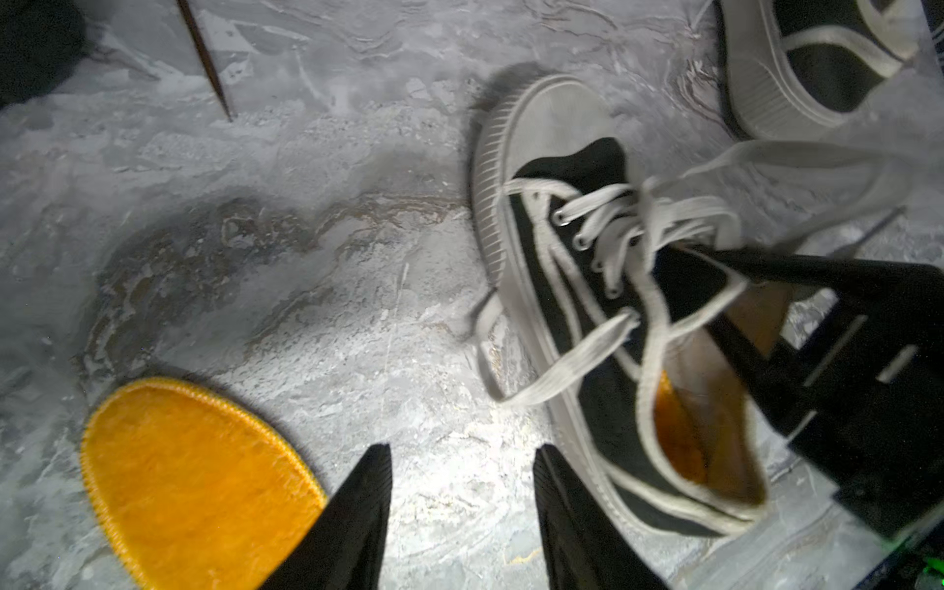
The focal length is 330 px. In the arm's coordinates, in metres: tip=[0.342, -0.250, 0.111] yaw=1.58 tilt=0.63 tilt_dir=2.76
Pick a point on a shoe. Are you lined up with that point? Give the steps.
Shoe: at (562, 287)
Going straight down, the gripper lands at: (420, 392)
Error right in the image ≈ 0.069 m
Error up in the image ≈ 0.054 m
Image right, in the arm's axes = (cos(yaw), sin(yaw)) = (cos(1.58), sin(1.58)) = (-0.009, 1.000)
Image up, in the arm's axes = (-sin(yaw), cos(yaw)) = (-1.000, -0.009)
Move = error right × image right + error up × image up = 0.069 × (-0.009, 1.000) + 0.054 × (-1.000, -0.009) = (-0.055, 0.069) m
Target = tip + move = (0.342, -0.250) + (-0.055, 0.069) = (0.287, -0.181) m
Length of the move = √((-0.055)² + 0.069²) = 0.088 m
Lined up (within 0.02 m)? 0.088 ≥ 0.02, so no
